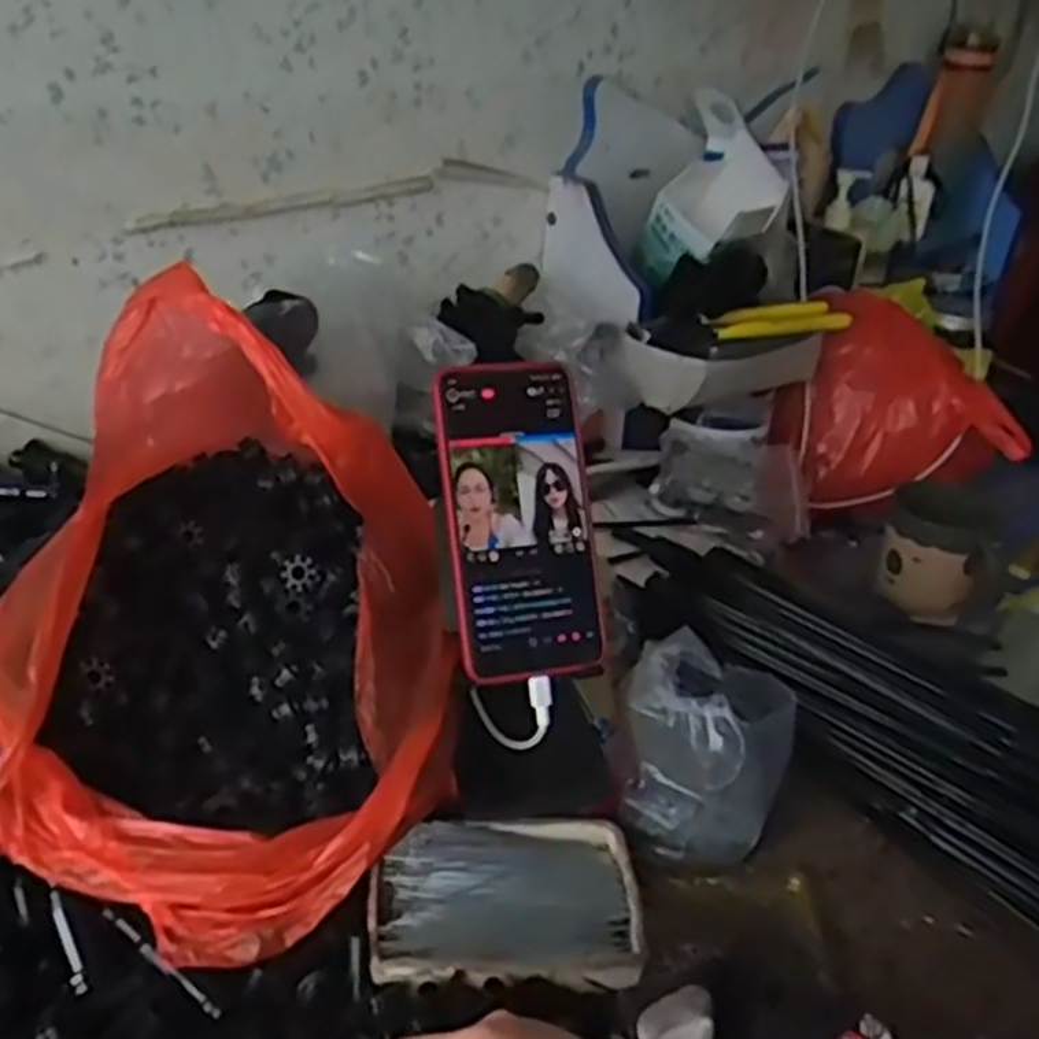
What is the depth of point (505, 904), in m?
0.47
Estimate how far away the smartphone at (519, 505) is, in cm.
51.0
